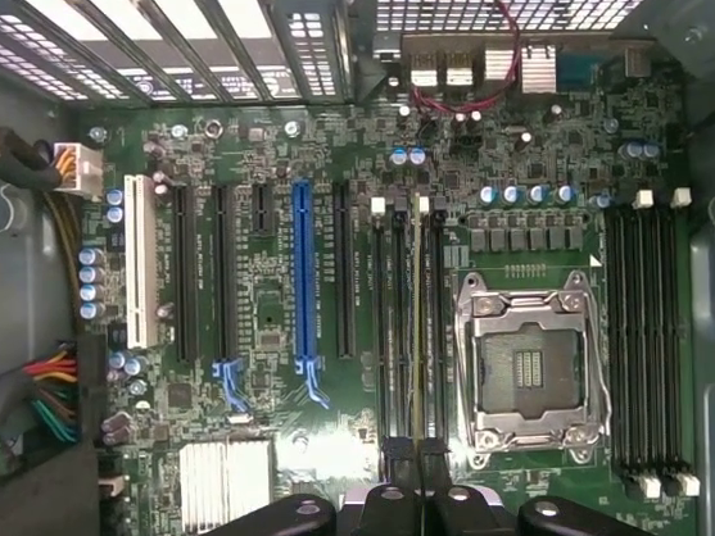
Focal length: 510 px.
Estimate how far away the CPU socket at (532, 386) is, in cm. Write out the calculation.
Real size ≈ 8.3 cm
Endpoints: (530, 291), (534, 449)
Apparent size = √((534 − 530)² + (449 − 291)²) = 158 px
Distance from the camera = focal length × real size ÷ apparent size = 510 × 8.3 ÷ 158 = 26.8 cm
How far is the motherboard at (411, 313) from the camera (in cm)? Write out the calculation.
Real size ≈ 32.0 cm
Endpoints: (86, 322), (688, 306)
Apparent size = √((688 − 86)² + (322 − 306)²) = 602 px
Distance from the camera = focal length × real size ÷ apparent size = 510 × 32.0 ÷ 602 = 27.1 cm
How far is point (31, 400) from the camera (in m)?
0.21
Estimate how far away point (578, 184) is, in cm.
27.2
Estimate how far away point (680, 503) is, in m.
0.27
